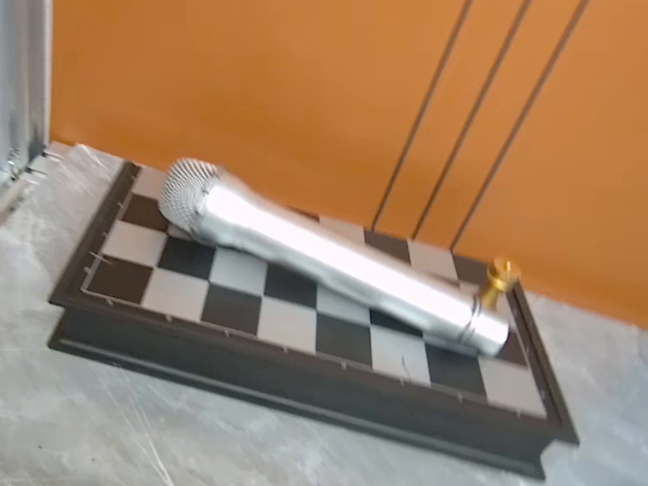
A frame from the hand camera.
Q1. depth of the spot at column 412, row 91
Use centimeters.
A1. 48.8 cm

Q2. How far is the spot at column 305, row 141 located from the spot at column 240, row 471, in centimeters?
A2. 29.0 cm

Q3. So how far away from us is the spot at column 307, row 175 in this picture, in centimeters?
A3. 53.0 cm

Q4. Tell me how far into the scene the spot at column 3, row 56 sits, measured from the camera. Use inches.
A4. 17.6 in

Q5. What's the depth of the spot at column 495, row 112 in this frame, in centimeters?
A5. 49.3 cm

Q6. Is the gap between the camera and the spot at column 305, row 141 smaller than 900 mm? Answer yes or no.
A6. yes

